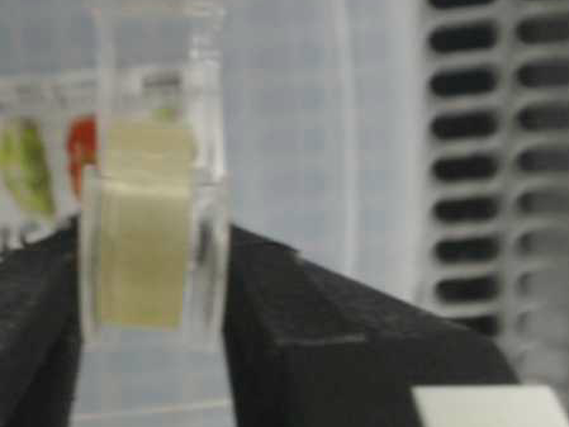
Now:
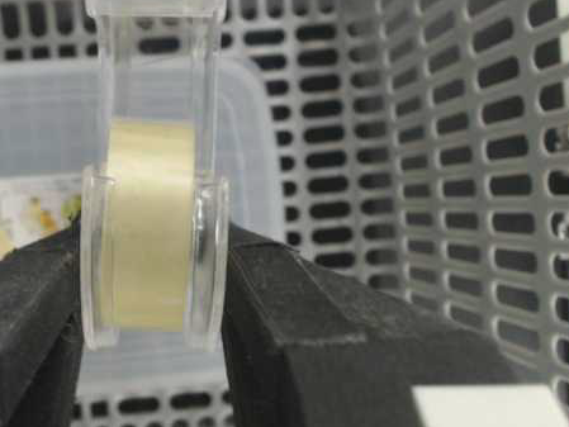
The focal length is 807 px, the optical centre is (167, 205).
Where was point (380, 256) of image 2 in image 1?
[544, 195]
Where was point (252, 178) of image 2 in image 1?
[362, 79]
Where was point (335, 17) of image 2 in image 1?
out of view
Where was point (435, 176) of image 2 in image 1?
out of view
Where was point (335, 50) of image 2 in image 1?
out of view
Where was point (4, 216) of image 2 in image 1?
out of view
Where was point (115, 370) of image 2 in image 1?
out of view
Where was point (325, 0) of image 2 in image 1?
out of view
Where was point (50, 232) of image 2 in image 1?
out of view
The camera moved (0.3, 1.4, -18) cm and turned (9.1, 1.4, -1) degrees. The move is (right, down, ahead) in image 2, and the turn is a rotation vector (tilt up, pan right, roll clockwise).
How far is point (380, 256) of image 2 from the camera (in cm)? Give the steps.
Match in image 1: (544, 195)
Lens distortion: small
Corrected for the turn = (544, 195) rotated by (-9.1, -1.4, 1) degrees = (523, 330)
Parallax in x = 523 - 380 = 143 px
Pixels from centre = 523 - 167 = 356 px
Depth = (focal length · move right - pixels from centre · move ahead) / parallax = (807 · 0.3 - 356 · (-18)) / 143 = (242.1 - (-6408)) / 143 = 6650.1 / 143 = 46.5 cm
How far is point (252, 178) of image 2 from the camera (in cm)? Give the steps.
Match in image 1: (362, 79)
Lens distortion: small
Corrected for the turn = (362, 79) rotated by (-9.1, -1.4, 1) degrees = (340, 212)
Parallax in x = 340 - 252 = 88 px
Pixels from centre = 340 - 167 = 173 px
Depth = (focal length · move right - pixels from centre · move ahead) / parallax = (807 · 0.3 - 173 · (-18)) / 88 = (242.1 - (-3114)) / 88 = 3356.1 / 88 = 38.1 cm
